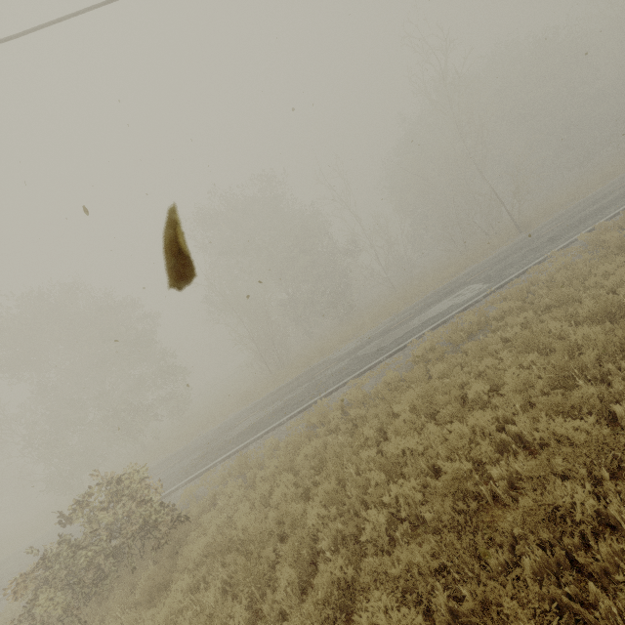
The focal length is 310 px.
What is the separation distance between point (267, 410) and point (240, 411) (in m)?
4.94

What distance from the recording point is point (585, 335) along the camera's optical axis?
21.0 ft

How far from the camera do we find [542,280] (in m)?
11.5

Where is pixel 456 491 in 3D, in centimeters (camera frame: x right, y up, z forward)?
(223, -277, 484)

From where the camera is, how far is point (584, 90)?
32562 millimetres

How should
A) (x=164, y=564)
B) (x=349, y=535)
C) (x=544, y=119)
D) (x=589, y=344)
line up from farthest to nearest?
(x=544, y=119) > (x=164, y=564) > (x=589, y=344) > (x=349, y=535)

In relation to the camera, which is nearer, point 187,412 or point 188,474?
point 188,474

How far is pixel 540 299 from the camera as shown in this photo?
9.81 meters

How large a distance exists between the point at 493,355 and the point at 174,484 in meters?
13.5

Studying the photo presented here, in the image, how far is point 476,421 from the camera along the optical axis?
5.77m

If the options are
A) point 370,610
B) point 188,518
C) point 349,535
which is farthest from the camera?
point 188,518

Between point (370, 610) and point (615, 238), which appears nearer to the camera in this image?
point (370, 610)

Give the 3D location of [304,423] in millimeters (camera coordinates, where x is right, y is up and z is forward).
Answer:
(-318, -4242, 11961)

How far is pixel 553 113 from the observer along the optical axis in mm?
33094

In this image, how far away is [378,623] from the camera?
352 centimetres

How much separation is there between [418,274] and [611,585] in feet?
109

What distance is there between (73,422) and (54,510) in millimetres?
8962

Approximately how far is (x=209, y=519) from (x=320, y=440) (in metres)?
3.52

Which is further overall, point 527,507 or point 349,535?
point 349,535

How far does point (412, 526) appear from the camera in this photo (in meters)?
5.12

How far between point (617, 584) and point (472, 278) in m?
15.9

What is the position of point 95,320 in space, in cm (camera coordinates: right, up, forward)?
(-1797, -69, 2584)

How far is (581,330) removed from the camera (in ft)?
21.0
